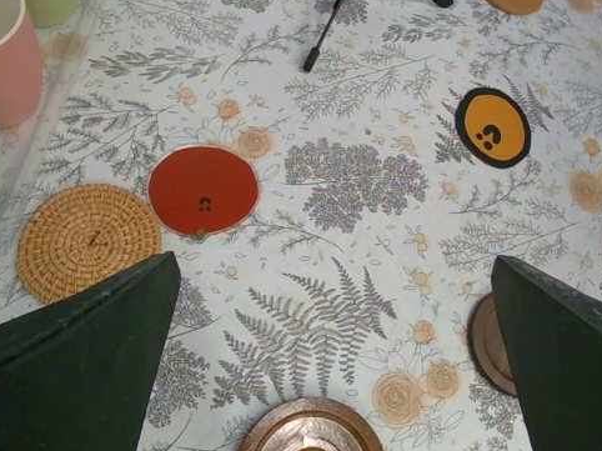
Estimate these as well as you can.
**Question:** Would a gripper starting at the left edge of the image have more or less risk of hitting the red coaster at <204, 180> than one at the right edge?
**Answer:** more

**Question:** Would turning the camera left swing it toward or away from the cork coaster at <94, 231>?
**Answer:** toward

